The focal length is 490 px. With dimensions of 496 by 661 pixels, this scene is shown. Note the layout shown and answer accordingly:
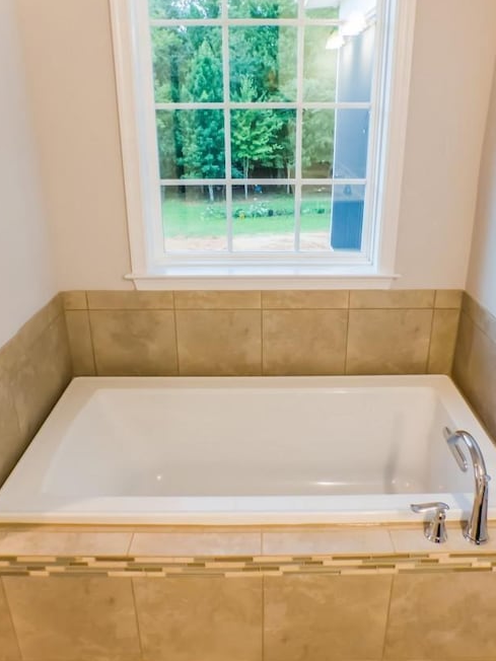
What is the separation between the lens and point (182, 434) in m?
2.05

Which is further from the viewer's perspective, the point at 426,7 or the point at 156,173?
the point at 156,173

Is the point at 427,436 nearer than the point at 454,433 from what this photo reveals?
No

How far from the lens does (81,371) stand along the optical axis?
215 cm

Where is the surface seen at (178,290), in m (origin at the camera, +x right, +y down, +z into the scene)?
(-0.28, -0.17, 1.98)

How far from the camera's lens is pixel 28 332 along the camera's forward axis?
1.73m

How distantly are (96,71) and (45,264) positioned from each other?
721mm

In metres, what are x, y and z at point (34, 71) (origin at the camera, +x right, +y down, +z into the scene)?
(-0.74, -0.90, 1.67)

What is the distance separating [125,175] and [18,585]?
1.35 meters

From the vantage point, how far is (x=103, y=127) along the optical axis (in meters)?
1.75

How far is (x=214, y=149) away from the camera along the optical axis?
74.6 inches

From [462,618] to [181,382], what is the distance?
4.13 ft

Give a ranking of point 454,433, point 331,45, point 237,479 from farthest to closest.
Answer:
1. point 237,479
2. point 331,45
3. point 454,433

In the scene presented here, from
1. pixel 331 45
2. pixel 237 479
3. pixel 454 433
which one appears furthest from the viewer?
pixel 237 479

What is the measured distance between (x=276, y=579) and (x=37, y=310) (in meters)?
1.21

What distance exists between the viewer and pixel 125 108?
5.59ft

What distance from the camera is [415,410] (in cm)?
198

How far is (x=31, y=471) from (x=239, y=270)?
3.36ft

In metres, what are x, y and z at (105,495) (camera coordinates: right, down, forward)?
(-0.53, 0.61, 1.90)

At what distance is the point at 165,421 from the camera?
2031 mm

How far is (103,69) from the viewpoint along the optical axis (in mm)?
1668

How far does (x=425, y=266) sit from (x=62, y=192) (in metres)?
1.45
